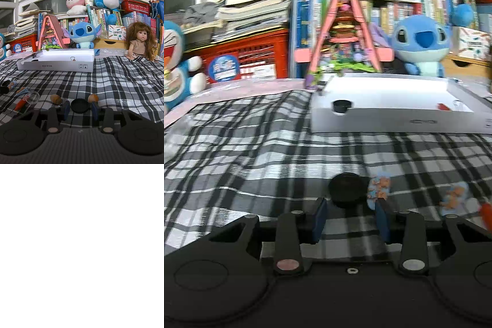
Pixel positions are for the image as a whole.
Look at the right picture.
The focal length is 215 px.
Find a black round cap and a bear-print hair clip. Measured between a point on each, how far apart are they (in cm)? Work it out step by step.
Black round cap: at (346, 189), depth ≈ 17.7 cm
Bear-print hair clip: at (377, 188), depth ≈ 18.4 cm
Difference in the image plane ≈ 2.7 cm
Depth difference = 18.4 - 17.7 = 0.7 cm
Straight-line distance = sqrt(difference in the image plane^2 + depth difference^2) = sqrt(2.7^2 + 0.7^2) = 2.8 cm
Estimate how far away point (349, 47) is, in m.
0.439
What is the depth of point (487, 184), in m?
0.192
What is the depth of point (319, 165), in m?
0.215
